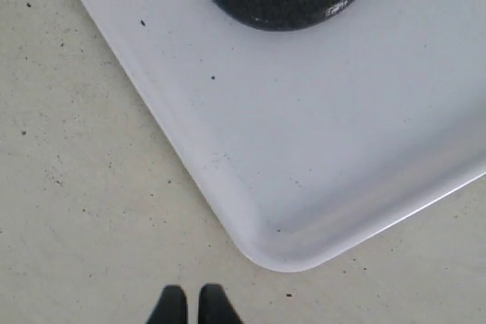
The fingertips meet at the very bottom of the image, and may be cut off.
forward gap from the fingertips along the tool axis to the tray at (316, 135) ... 125 mm
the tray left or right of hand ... right
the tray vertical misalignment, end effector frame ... up: 22 mm
